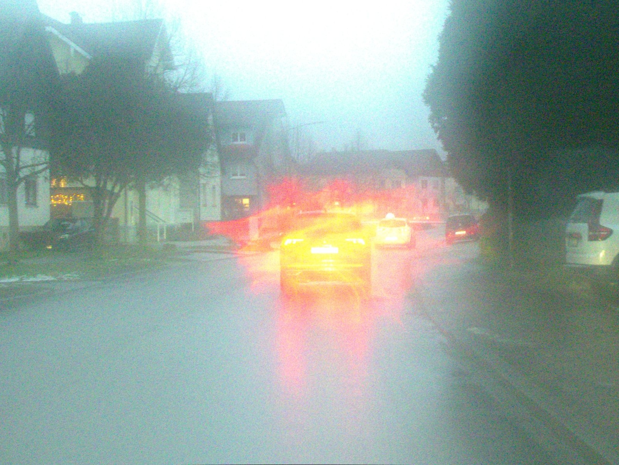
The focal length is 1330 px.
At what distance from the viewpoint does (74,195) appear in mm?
68349

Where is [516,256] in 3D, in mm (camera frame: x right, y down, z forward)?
(5375, 622, 34472)

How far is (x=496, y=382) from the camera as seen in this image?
11.7 meters

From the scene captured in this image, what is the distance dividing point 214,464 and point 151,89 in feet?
151

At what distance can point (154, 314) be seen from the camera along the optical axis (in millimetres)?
19753

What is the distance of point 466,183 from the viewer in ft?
128

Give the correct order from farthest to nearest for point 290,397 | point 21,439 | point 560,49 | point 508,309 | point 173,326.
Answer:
point 560,49 → point 508,309 → point 173,326 → point 290,397 → point 21,439

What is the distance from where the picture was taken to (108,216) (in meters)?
63.4

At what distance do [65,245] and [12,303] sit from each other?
31.7m

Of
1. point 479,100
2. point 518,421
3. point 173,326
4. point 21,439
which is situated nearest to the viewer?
point 21,439

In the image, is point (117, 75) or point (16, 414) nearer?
point (16, 414)

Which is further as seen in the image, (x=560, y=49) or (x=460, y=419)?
(x=560, y=49)

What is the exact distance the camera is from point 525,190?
29492mm

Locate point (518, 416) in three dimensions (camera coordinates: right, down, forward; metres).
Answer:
(1.52, 1.33, 9.70)

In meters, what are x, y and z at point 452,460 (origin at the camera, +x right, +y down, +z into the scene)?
(0.87, 1.37, 8.10)

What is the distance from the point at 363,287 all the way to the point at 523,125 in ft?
16.3

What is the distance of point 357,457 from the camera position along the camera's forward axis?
8.13 meters

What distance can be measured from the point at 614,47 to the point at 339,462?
14.7 metres

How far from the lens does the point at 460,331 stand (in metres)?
16.3

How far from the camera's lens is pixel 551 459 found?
8175 millimetres

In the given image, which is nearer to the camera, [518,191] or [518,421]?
[518,421]

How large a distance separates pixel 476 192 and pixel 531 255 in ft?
28.1

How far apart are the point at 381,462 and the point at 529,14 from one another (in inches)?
578
